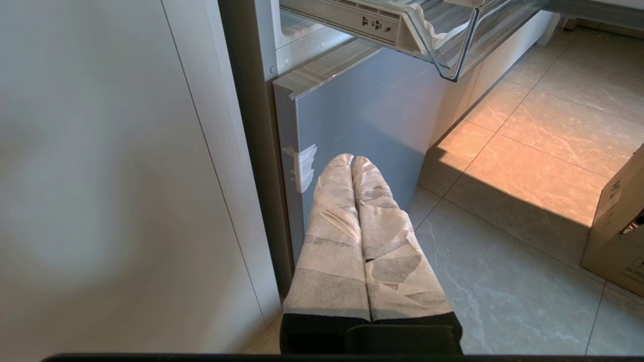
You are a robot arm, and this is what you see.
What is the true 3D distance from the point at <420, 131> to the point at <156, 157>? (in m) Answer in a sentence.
It comes to 0.732m.
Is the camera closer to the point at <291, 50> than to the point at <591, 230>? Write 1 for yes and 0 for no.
1
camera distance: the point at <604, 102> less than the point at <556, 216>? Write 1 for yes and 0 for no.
0
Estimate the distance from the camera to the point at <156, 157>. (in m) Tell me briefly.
0.415m.
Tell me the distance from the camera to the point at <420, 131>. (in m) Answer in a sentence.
I'd estimate 0.942m.
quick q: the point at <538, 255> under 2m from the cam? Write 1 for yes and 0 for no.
1
